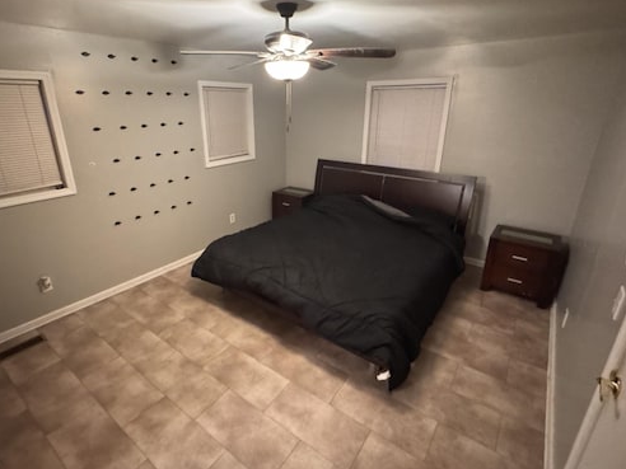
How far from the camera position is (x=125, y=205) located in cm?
289

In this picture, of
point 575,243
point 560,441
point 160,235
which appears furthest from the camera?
point 160,235

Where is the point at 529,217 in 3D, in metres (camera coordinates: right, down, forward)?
(2.08, -0.18, 3.35)

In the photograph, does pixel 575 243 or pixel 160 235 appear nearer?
pixel 575 243

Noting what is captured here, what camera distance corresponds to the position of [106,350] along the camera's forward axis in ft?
7.63

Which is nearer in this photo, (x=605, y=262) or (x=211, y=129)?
(x=605, y=262)

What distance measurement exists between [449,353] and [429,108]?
250 centimetres

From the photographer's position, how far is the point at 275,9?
1.92 meters

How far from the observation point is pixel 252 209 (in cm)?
434

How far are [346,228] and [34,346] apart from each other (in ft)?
9.24

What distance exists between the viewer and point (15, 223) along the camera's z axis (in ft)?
7.28

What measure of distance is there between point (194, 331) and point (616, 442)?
94.6 inches

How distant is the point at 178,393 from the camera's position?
6.69ft

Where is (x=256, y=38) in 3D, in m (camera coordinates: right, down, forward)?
(-0.53, -1.79, 2.76)

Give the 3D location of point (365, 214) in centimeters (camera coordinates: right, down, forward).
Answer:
(54, -23, 353)

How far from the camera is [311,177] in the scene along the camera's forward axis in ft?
14.9

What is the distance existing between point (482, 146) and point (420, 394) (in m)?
2.49

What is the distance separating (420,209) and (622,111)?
5.47ft

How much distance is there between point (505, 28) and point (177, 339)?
11.6ft

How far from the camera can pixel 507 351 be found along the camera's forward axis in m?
2.54

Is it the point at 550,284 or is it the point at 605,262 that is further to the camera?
the point at 550,284

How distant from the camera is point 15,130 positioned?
2104 millimetres

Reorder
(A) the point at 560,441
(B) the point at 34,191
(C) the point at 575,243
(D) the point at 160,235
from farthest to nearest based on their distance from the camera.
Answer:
(D) the point at 160,235 → (C) the point at 575,243 → (B) the point at 34,191 → (A) the point at 560,441
